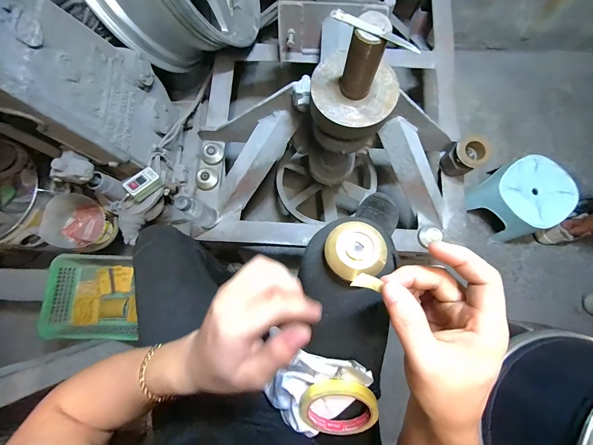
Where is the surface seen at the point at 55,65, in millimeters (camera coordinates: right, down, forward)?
(-403, -262, 441)

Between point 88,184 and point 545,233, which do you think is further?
point 545,233

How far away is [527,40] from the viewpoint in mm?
965

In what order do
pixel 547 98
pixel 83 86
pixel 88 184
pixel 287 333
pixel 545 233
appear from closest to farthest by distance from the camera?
pixel 287 333, pixel 83 86, pixel 88 184, pixel 545 233, pixel 547 98

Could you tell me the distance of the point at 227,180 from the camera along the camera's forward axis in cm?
68.4

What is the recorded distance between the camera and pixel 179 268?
52.9 centimetres

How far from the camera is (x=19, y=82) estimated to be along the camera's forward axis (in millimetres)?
385

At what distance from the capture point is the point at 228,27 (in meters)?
0.713

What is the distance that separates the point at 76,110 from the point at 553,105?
1.472 metres

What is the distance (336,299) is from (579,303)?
1.080 metres

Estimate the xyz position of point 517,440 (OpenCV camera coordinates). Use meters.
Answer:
(0.554, 0.544, 0.660)

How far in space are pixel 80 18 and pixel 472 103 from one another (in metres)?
1.245

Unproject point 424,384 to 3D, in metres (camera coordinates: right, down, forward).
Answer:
(0.087, 0.109, 0.178)

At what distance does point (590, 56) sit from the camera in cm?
99.5

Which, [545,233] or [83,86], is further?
[545,233]

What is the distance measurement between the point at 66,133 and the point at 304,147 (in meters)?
0.481

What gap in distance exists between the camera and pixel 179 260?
0.527 metres

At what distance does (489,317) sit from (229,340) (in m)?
0.179

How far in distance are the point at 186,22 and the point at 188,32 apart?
0.031 metres

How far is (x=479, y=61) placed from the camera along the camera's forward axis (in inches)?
40.54

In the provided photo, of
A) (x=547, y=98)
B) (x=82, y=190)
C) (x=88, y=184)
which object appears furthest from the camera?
(x=547, y=98)

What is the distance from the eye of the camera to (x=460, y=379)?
174mm

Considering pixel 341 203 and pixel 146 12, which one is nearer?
pixel 146 12
